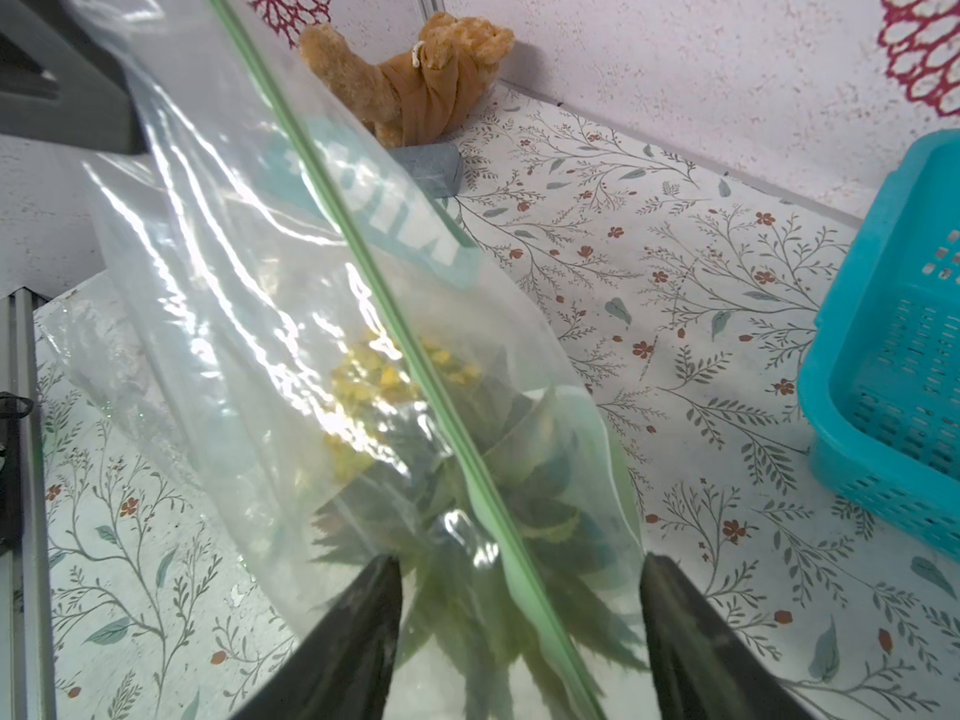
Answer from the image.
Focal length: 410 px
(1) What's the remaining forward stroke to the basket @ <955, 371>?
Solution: Roughly 20.0 cm ahead of the tips.
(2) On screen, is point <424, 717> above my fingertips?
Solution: No.
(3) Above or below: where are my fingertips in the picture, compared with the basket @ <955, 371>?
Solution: The fingertips appear below the basket @ <955, 371> in the picture.
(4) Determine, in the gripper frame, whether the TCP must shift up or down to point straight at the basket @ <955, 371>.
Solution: Go down.
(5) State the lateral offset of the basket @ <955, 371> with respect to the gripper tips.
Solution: Maybe 31.8 cm to the right.
